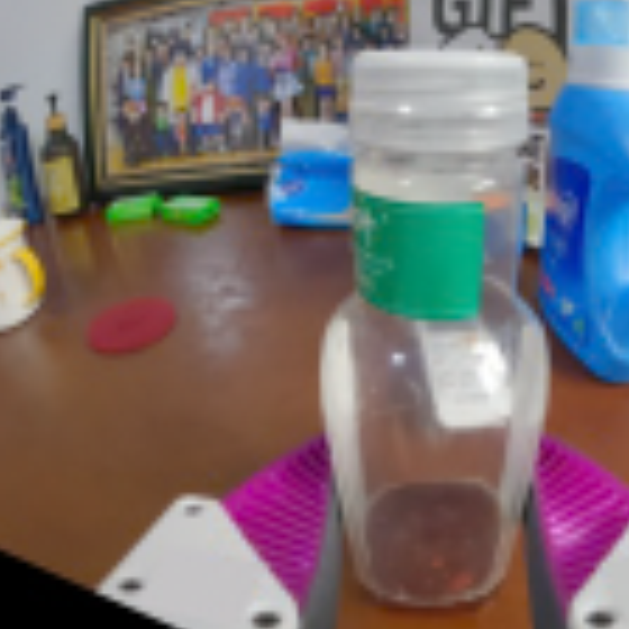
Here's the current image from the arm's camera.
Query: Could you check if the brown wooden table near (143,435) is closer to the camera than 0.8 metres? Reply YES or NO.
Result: YES.
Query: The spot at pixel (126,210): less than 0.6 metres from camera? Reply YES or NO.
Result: NO.
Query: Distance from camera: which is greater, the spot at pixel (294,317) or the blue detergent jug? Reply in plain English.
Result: My answer is the spot at pixel (294,317).
